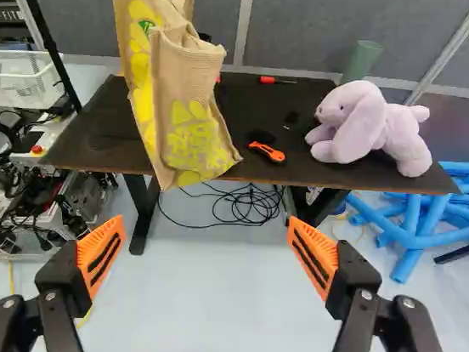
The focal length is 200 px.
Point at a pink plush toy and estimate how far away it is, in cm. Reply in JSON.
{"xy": [369, 129], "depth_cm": 44.4}
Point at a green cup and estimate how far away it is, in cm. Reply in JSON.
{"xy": [362, 60], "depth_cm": 80.7}
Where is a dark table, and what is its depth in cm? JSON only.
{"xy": [97, 133], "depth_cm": 58.7}
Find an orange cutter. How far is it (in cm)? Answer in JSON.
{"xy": [268, 152], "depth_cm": 54.1}
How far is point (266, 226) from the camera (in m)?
1.102
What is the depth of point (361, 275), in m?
0.113
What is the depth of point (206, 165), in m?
0.421
